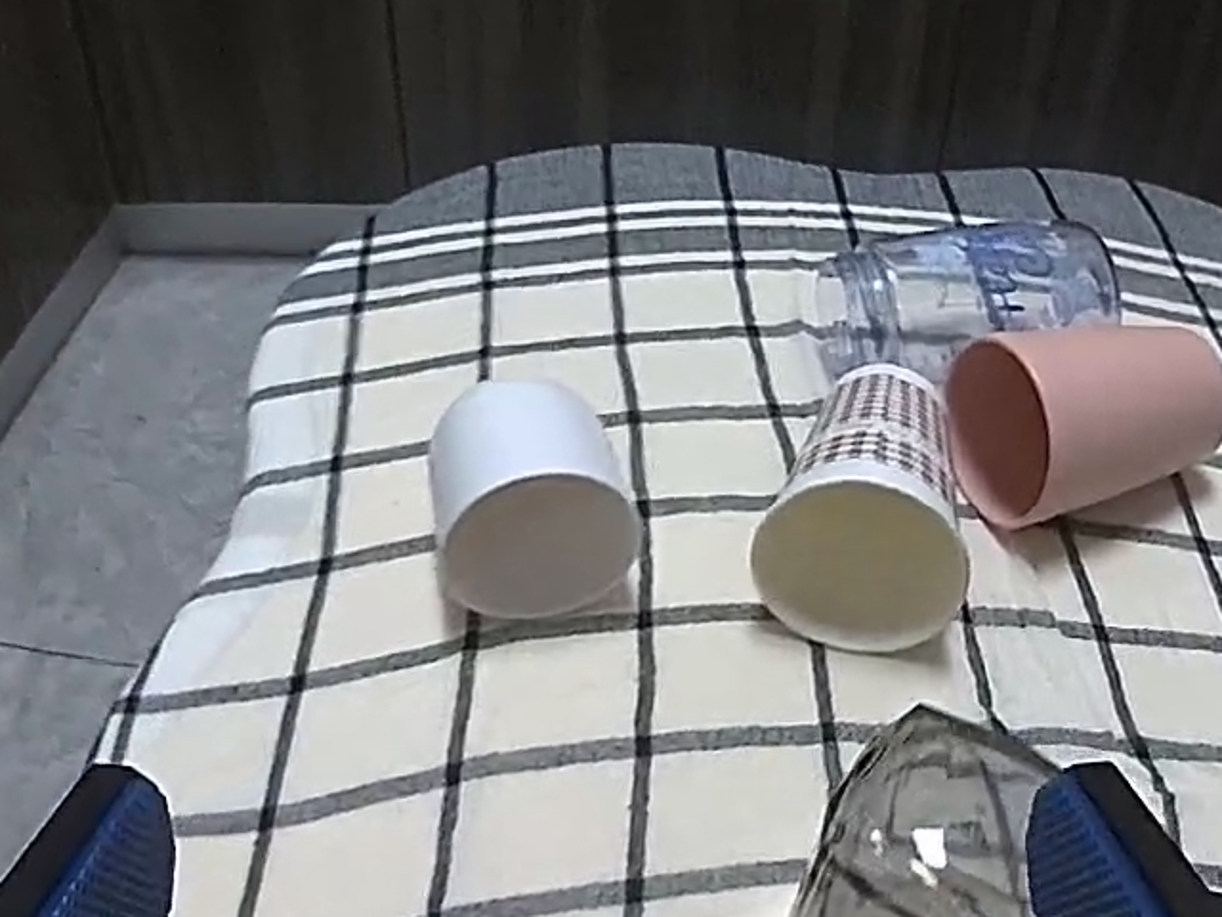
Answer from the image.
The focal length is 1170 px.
### To make the white cup near x=529, y=501's bounding box enclose the pink cup near x=1083, y=425 as well, do you extend it on the left or right side?
A. right
B. left
A. right

### If the pink cup near x=1083, y=425 were mistakenly moved to exactly where the white cup near x=529, y=501 is, would it shift to the right or left?
A. left
B. right
A. left

